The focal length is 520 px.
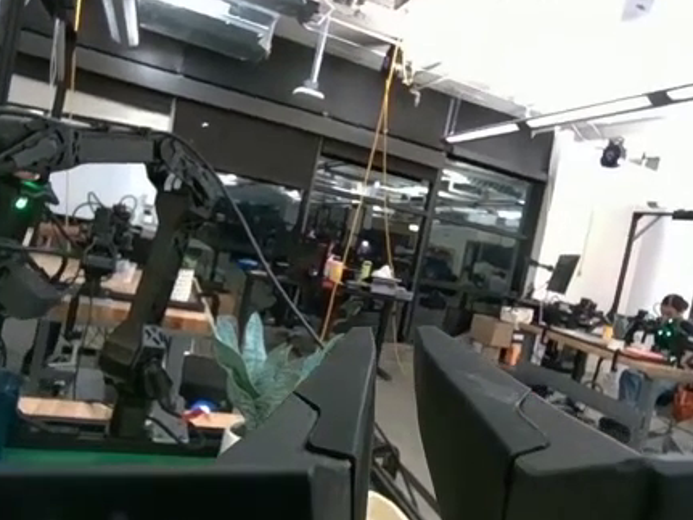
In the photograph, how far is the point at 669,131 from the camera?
373.6 cm

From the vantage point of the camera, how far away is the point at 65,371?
1.602m

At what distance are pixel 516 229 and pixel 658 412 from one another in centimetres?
211.1

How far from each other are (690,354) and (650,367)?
0.333m

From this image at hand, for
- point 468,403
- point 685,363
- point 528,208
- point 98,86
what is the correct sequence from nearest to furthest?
point 468,403 → point 685,363 → point 98,86 → point 528,208

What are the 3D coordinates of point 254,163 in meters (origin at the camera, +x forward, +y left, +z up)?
(3.764, 0.655, 0.690)

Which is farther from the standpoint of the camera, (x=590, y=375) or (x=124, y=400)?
(x=590, y=375)

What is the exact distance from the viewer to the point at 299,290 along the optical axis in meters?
3.547

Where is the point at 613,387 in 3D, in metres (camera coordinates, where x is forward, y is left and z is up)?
(2.979, -1.543, -0.734)

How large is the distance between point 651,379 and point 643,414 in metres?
0.188

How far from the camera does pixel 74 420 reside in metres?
0.737

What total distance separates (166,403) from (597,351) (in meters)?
2.654

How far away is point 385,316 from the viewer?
379.0 centimetres

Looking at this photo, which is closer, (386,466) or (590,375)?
(386,466)

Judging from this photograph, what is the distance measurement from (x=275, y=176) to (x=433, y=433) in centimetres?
381.0

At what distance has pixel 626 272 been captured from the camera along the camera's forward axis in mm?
3546

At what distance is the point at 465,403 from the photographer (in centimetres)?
7.5

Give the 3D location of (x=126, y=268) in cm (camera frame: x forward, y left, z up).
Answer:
(171.4, 71.7, -2.6)

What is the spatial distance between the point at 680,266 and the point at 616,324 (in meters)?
0.712

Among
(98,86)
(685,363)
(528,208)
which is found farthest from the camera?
(528,208)

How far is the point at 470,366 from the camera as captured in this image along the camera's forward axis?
85 millimetres

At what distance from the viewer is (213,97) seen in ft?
12.028
